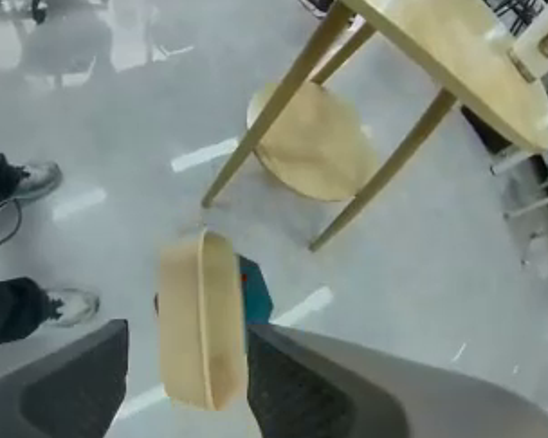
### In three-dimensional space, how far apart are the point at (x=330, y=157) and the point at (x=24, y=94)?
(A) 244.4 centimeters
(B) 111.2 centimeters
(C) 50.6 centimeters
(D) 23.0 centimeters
(B)

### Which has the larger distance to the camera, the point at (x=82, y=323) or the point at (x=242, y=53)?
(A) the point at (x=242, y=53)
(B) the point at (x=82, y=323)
(A)

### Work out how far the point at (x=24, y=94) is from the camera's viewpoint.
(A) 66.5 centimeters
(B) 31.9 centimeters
(A)

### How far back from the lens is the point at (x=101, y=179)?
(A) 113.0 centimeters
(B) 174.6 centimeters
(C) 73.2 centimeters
(C)

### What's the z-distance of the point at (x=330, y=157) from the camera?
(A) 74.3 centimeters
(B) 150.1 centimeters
(A)

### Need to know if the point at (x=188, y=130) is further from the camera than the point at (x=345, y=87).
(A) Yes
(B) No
(B)

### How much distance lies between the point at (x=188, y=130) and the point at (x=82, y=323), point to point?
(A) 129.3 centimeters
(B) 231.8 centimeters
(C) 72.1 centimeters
(C)

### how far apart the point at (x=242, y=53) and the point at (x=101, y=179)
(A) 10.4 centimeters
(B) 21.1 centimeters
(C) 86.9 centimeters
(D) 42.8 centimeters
(C)

